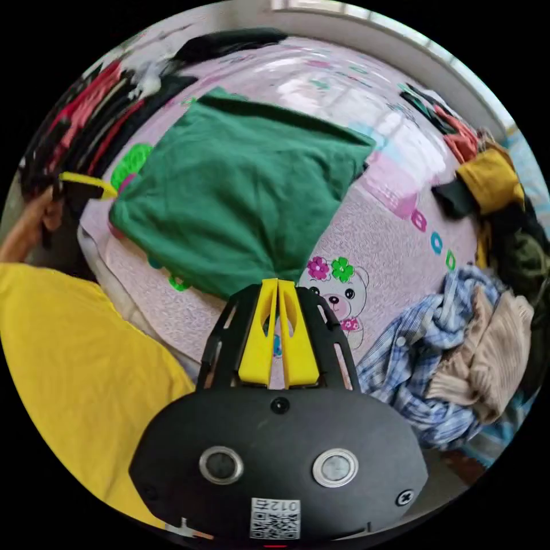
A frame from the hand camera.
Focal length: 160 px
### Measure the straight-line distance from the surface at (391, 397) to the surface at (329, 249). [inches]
12.6 in.

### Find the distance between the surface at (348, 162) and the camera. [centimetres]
22.1 cm.

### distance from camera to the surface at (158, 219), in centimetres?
22.9 cm.

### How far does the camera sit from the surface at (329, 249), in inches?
9.7 in.

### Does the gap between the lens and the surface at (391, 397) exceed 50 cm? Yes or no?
No.

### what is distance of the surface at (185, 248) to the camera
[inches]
9.0 in.

